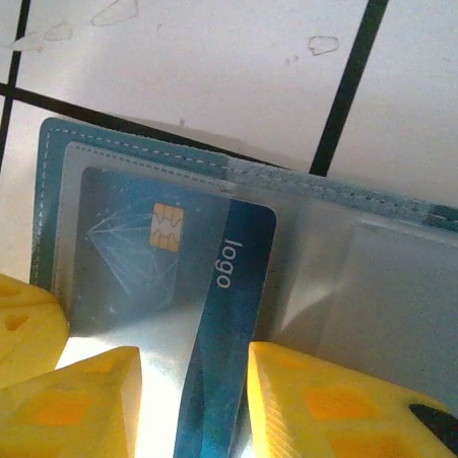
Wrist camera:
[request] vertical distance from gripper axis to the blue credit card seen at (161, 245) (end-effector frame) (centimetres)? Format: JSON Use signs: + is up.
[reply] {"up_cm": 2.2}
[request] In the direction the fingers point, how far is the blue credit card seen at (161, 245) ahead of the jaws (centimetres)? Format: JSON
[reply] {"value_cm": 1.9}
[request] What's the left-right separation from the fingertips to the blue credit card seen at (161, 245) (centimetres)? Format: JSON Positive means left.
[reply] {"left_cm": 0.7}
